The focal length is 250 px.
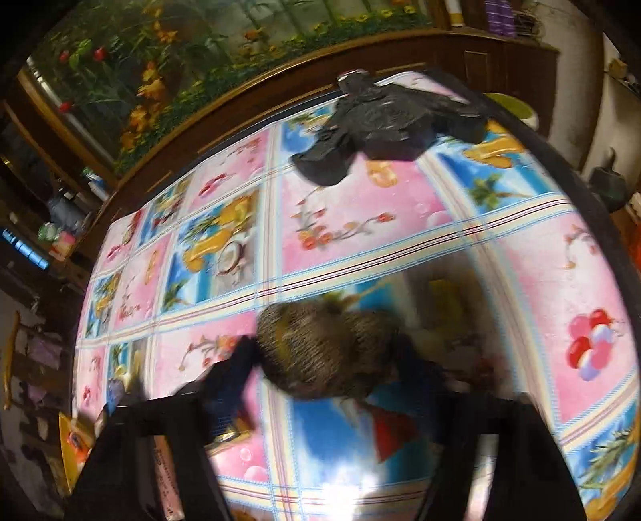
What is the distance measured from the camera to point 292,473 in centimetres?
10.8

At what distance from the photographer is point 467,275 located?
126 millimetres

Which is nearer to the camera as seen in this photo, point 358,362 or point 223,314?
point 358,362

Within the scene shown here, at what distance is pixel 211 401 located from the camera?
6.7 cm

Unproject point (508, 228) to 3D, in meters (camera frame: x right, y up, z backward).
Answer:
(0.119, 0.030, -0.126)

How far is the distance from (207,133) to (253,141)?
2.552 ft

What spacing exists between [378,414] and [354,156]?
0.206 metres

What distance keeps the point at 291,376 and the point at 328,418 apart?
41 millimetres

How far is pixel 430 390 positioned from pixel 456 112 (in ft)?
0.669

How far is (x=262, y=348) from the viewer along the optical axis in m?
0.112

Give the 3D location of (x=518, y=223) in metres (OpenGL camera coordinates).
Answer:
(0.128, 0.034, -0.124)

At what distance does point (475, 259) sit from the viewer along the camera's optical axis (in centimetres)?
12.8

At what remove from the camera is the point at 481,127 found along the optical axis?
0.146m

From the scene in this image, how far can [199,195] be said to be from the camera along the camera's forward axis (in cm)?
29.5

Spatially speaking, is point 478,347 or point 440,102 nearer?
point 478,347

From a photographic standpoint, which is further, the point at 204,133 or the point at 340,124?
the point at 204,133

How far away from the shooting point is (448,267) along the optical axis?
0.133 m
